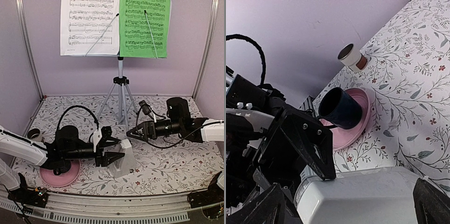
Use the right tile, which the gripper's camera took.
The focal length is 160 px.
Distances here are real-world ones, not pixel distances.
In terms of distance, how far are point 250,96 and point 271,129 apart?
7.8 cm

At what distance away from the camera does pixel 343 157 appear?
400 mm

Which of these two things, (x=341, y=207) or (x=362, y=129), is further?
(x=362, y=129)

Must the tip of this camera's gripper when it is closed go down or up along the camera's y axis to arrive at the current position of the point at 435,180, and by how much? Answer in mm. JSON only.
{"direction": "down", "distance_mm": 62}

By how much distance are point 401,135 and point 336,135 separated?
0.656 feet

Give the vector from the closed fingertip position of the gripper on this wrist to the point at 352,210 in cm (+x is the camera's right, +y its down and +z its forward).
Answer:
(0.4, 3.1, 2.2)

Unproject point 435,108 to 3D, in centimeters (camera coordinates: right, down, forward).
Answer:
(19.3, -0.7, 27.6)

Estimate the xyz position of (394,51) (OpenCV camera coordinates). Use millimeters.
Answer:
(179, -195, 461)

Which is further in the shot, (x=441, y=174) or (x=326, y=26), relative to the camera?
(x=326, y=26)

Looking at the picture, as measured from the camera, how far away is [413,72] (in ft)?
1.195

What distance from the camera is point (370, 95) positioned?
442 millimetres

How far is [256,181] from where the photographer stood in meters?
0.168

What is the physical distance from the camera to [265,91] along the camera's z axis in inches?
9.39

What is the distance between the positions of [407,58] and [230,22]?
2.262 feet

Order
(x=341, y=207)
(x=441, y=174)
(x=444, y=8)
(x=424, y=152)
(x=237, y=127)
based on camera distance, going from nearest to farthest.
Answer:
(x=341, y=207) < (x=237, y=127) < (x=441, y=174) < (x=424, y=152) < (x=444, y=8)

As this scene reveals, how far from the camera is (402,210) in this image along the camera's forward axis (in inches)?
5.30

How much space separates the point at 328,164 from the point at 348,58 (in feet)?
1.375

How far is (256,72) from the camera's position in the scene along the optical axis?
639mm

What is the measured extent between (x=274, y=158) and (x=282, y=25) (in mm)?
585

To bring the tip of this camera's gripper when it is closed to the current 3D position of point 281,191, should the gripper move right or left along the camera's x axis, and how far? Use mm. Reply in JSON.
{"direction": "left", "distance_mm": 47}

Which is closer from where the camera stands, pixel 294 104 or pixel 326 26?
pixel 326 26

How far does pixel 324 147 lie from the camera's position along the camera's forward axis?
17.4 centimetres

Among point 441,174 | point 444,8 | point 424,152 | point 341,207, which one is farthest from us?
point 444,8

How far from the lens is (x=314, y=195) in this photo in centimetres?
11.2

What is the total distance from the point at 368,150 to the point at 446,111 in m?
0.192

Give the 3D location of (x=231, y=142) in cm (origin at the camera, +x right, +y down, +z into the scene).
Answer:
(-11.0, 3.1, 13.8)

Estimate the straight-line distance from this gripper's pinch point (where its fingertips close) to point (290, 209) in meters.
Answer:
0.089
